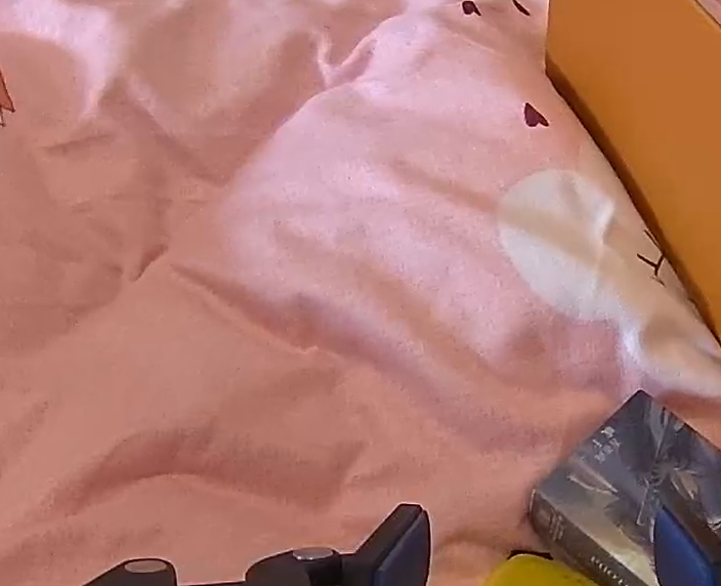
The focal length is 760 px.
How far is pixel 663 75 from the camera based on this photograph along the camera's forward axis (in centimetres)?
26.0

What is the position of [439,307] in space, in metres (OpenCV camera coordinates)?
(0.028, 0.005, 0.273)

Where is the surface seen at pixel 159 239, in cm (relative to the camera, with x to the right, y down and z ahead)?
(-8.6, -2.3, 31.6)

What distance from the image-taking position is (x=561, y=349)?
0.875 ft

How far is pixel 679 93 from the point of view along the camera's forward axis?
0.252 m

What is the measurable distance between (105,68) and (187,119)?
49 mm

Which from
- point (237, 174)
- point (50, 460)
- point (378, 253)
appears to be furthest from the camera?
point (237, 174)

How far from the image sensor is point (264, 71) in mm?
351

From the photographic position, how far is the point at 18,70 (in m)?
0.334

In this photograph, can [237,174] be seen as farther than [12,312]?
Yes

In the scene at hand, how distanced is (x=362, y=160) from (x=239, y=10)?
0.133 m

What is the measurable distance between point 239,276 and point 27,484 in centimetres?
11.2

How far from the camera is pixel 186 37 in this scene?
35.7 centimetres

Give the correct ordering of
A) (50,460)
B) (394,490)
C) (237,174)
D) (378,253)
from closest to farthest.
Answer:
(50,460)
(394,490)
(378,253)
(237,174)

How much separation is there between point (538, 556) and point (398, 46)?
23.8 cm

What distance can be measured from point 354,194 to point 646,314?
120mm

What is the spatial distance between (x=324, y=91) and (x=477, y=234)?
0.119 meters

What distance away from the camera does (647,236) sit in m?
0.300

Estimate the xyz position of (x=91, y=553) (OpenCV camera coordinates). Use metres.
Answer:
(-0.083, 0.074, 0.207)

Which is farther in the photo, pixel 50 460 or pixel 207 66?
pixel 207 66

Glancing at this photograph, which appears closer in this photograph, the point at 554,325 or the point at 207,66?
the point at 554,325

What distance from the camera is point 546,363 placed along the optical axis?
0.266m

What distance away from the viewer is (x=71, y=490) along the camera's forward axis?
219 mm
